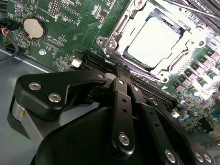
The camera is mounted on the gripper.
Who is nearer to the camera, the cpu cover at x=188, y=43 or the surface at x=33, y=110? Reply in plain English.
The surface at x=33, y=110 is closer.
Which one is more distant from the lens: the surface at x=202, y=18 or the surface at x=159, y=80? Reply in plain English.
The surface at x=159, y=80 is further.
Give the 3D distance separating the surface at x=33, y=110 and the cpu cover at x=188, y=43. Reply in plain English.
It comes to 151 mm.
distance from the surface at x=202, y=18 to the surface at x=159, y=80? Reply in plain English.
Best guess: 77 mm.
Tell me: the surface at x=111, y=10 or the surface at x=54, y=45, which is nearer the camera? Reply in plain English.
The surface at x=111, y=10 is closest.
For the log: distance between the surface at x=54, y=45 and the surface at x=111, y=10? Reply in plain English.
Somewhere around 74 mm.
